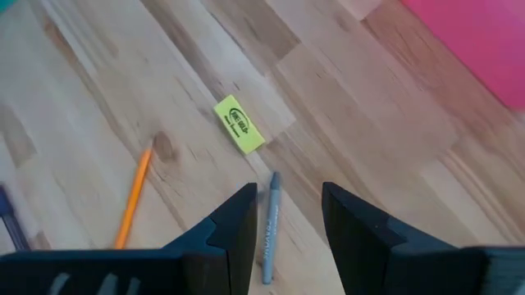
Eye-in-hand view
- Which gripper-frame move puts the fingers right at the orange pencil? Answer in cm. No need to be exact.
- About 13 centimetres to the left, 7 centimetres down and 11 centimetres forward.
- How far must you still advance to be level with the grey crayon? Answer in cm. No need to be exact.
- Approx. 8 centimetres.
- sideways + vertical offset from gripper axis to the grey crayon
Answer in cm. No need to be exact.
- Slide 1 centimetre to the left and 8 centimetres down.
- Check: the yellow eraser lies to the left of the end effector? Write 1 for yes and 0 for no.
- 1
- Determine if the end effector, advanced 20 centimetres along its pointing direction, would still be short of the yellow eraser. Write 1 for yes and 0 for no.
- 0
